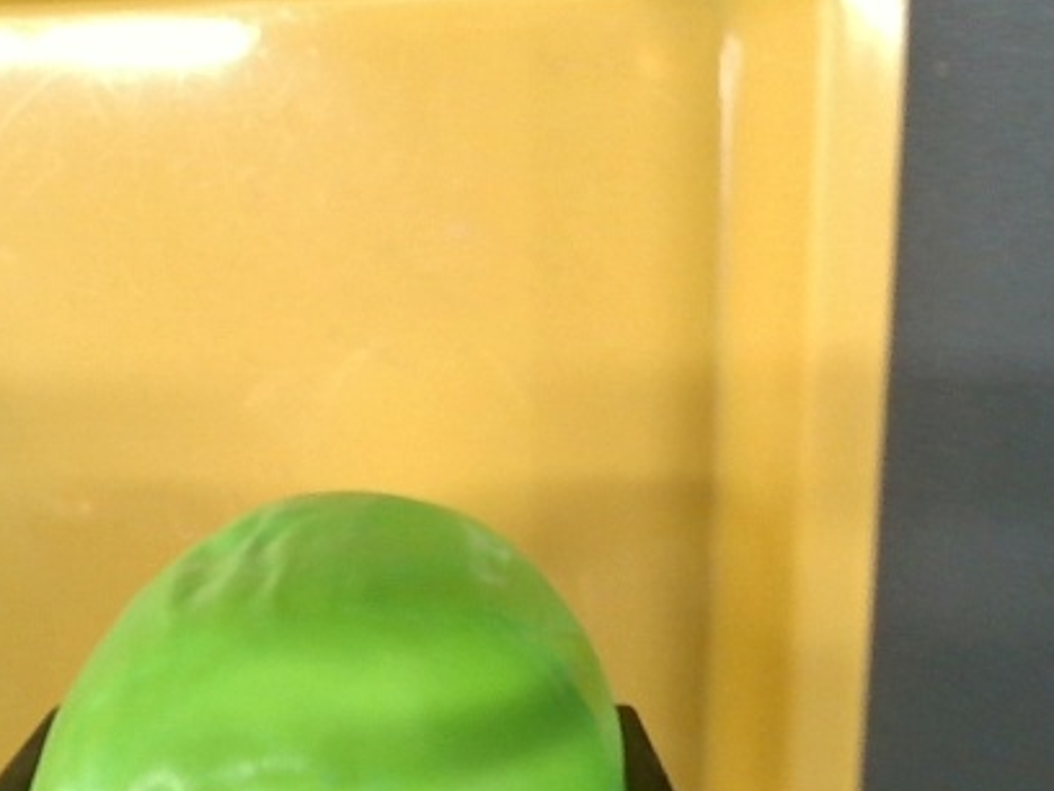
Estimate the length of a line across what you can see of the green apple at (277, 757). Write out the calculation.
Actual size: about 6.9 cm
Edges: (42, 757), (618, 757)
Size in pixels = 618 - 42 = 576 px
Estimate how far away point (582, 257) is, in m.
0.21
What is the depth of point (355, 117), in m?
0.20
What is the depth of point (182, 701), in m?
0.11
